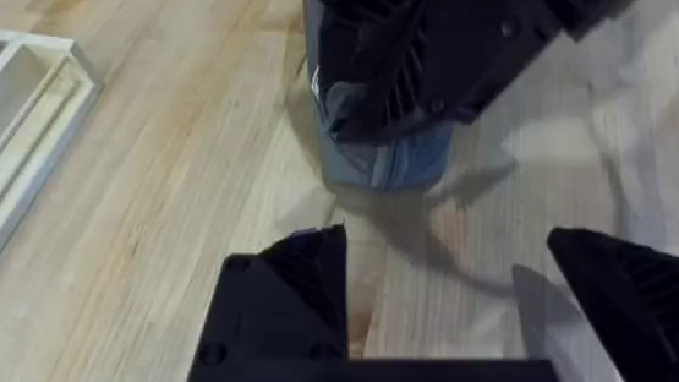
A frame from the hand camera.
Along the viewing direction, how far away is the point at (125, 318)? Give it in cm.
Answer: around 24.5 cm
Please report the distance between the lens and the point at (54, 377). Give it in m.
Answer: around 0.231 m
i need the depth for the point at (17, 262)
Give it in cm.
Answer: around 26.5 cm
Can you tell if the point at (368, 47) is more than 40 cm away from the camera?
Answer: no
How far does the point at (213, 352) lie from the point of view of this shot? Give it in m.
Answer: around 0.128 m
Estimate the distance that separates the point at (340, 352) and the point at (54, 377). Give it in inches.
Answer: around 7.5 in
